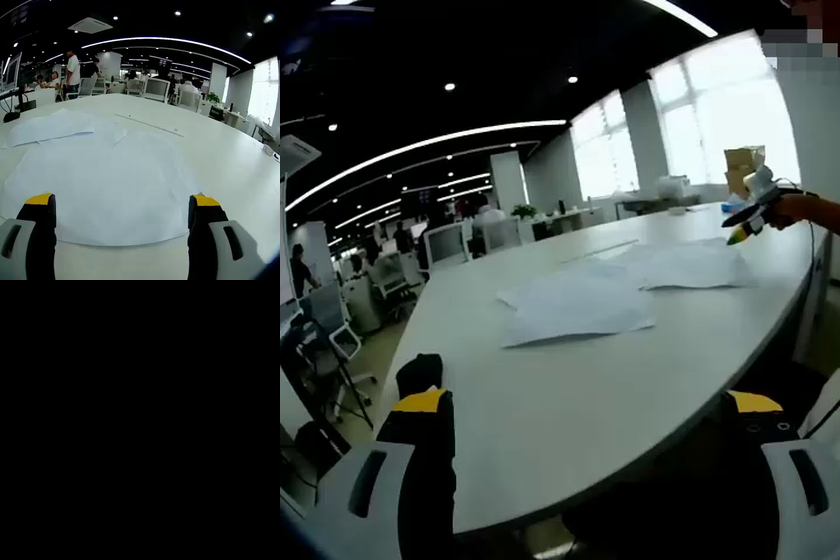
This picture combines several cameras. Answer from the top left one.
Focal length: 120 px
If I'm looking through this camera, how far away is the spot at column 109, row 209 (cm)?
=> 14.2 centimetres.
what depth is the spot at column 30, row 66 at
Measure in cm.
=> 347.9 centimetres.
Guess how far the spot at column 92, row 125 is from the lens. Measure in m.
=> 0.369 metres.
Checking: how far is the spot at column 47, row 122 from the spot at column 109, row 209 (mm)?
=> 392 millimetres.
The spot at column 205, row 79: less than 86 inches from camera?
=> No.
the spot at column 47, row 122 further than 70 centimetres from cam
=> No.
